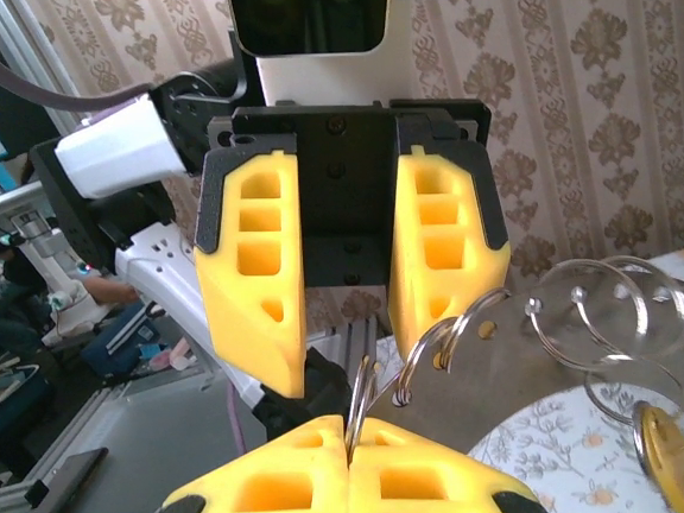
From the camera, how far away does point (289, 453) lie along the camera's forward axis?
7.5 cm

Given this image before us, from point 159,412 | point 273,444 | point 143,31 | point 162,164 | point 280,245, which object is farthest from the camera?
point 159,412

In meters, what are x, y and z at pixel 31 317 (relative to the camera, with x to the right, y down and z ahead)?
(-2.074, 0.409, 3.057)

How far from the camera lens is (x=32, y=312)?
120.16 inches

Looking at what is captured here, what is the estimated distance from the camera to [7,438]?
3.723ft

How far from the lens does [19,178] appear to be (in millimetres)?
807

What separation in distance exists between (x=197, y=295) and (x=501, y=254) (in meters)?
0.357

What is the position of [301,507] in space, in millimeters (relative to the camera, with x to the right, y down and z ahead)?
(-6, 40, 72)

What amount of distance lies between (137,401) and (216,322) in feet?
2.668

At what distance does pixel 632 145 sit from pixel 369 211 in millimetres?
634

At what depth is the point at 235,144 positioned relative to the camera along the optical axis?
14.2cm

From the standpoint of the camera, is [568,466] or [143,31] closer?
[568,466]

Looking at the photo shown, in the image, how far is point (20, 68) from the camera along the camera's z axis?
62.8 cm

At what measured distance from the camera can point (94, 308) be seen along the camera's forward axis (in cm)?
128.9

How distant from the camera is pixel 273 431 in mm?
415

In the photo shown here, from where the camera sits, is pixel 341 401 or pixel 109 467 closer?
pixel 341 401

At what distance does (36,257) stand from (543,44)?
0.906m

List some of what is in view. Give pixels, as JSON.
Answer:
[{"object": "keyring", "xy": [559, 355]}, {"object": "small split ring", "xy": [362, 396]}, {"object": "yellow tag", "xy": [677, 455]}]
